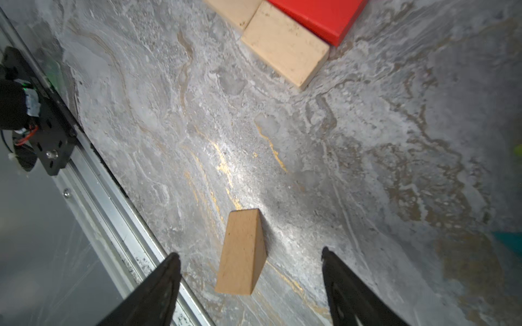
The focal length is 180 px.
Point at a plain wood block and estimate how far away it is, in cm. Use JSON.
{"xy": [291, 49], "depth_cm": 12.6}
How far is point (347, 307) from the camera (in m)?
0.078
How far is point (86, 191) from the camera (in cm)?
23.2
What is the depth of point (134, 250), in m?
0.205
